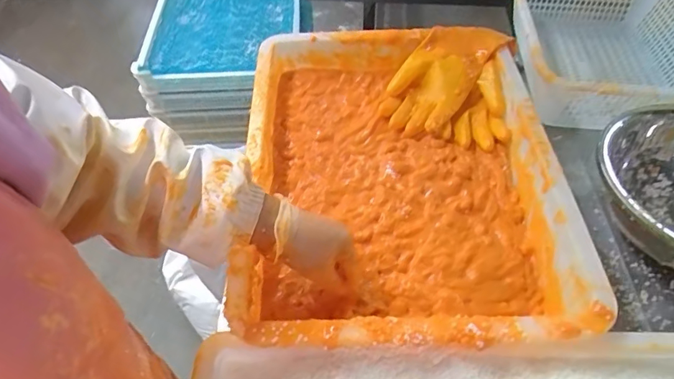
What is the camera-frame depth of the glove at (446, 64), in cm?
70.0
